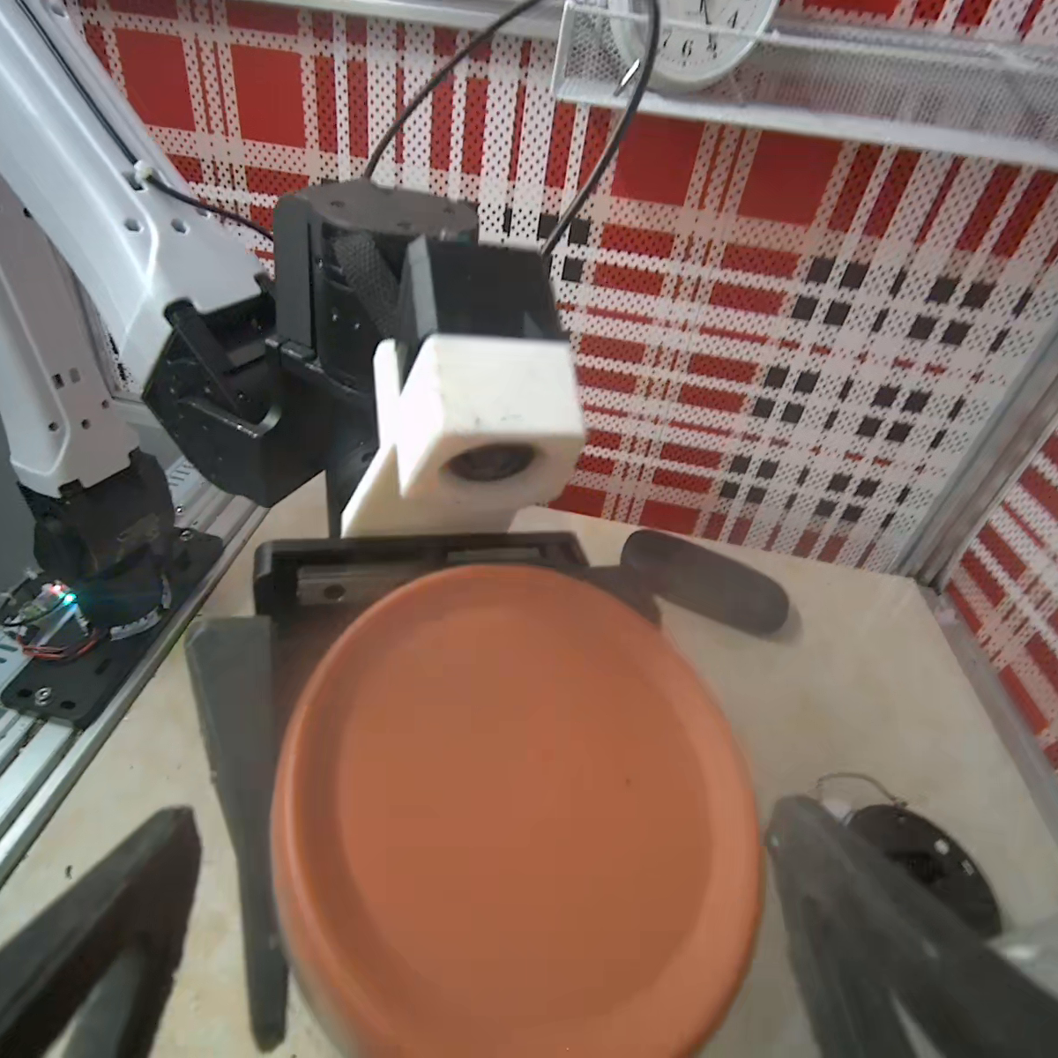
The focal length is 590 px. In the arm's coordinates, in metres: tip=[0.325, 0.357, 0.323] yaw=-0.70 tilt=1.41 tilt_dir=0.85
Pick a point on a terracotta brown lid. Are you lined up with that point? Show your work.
Terracotta brown lid: at (514, 824)
Going straight down, the gripper lands at: (479, 862)
Offset right in the image ~ 0.006 m
Offset up in the image ~ 0.007 m
Image right, in the arm's axes = (cos(yaw), sin(yaw)) = (cos(-0.70), sin(-0.70)) = (0.765, -0.644)
Image up, in the arm's axes = (-sin(yaw), cos(yaw)) = (0.644, 0.765)
Move = offset right * image right + offset up * image up = 0.006 * (0.765, -0.644) + 0.007 * (0.644, 0.765) = (0.009, 0.001) m
Target = tip + move = (0.325, 0.357) + (0.009, 0.001) = (0.334, 0.358) m
Distance to move = sqrt(0.009**2 + 0.001**2) = 0.009 m
Lined up (within 0.02 m)? 0.009 < 0.02, so yes
